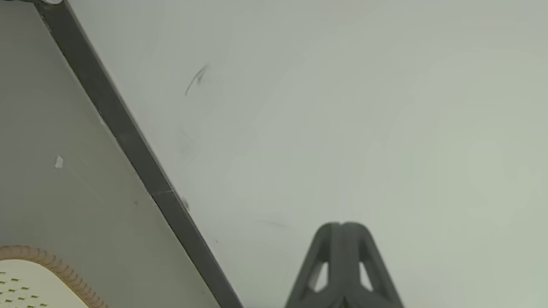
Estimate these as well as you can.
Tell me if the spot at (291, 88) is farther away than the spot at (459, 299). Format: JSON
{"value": false}
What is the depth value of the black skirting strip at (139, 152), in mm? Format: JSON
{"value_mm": 705}
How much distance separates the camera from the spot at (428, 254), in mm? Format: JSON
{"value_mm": 678}
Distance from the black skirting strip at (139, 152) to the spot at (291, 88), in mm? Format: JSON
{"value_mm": 273}
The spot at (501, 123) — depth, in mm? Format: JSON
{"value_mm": 522}
